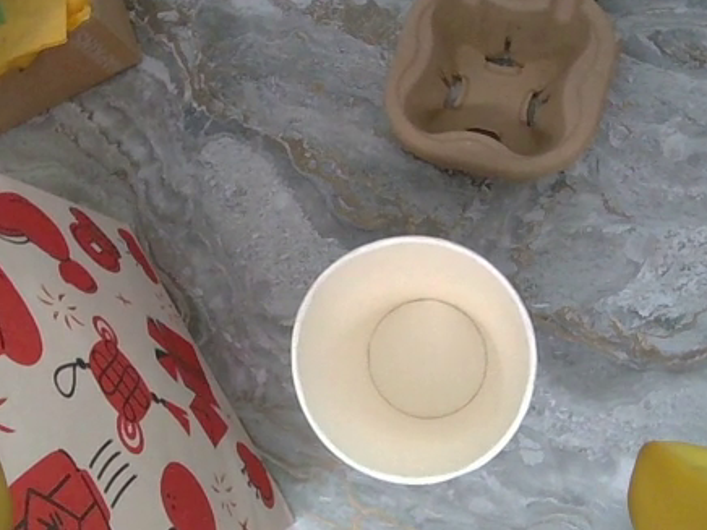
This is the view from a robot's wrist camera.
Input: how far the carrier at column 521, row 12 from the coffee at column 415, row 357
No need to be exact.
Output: roughly 19 centimeters
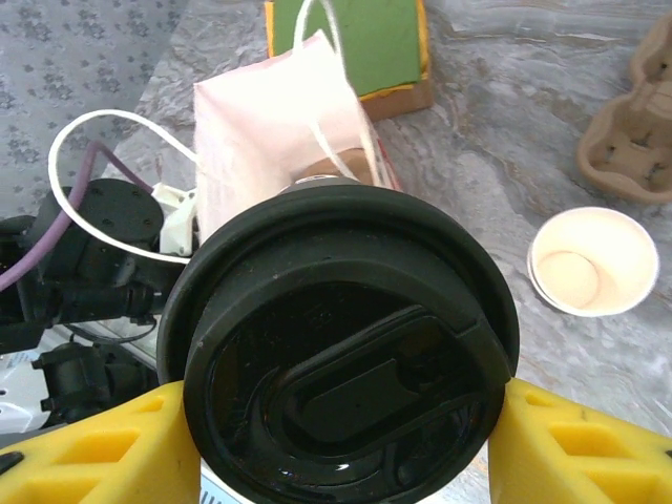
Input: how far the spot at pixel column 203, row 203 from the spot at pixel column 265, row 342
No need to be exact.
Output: roughly 24 centimeters
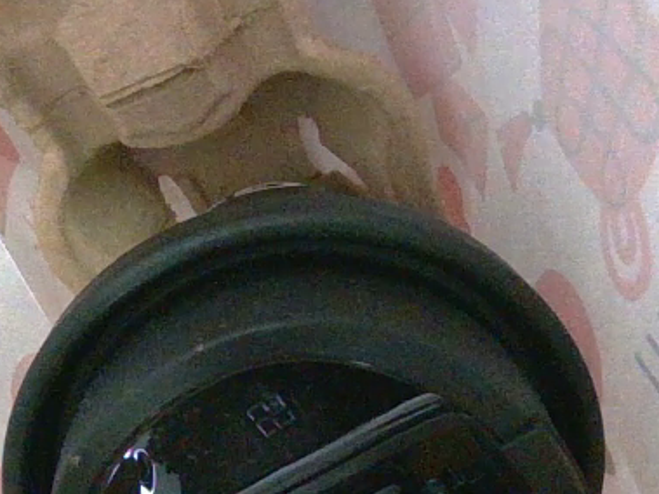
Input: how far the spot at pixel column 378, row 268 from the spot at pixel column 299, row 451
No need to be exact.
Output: roughly 2 centimeters
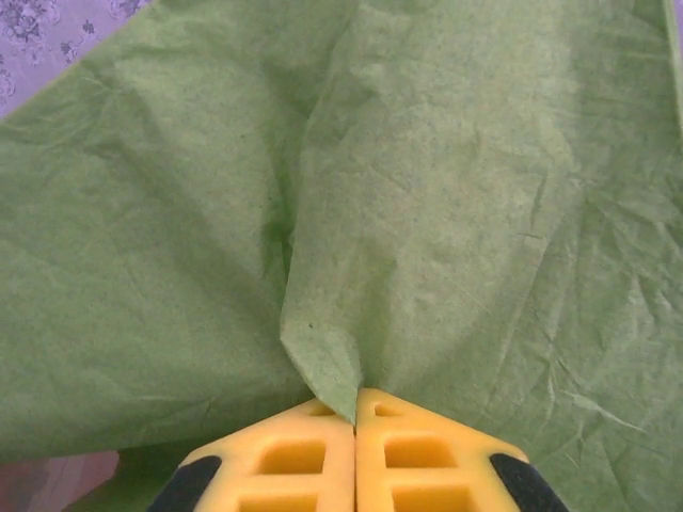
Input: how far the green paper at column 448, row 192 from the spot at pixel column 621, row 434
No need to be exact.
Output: roughly 8 centimeters
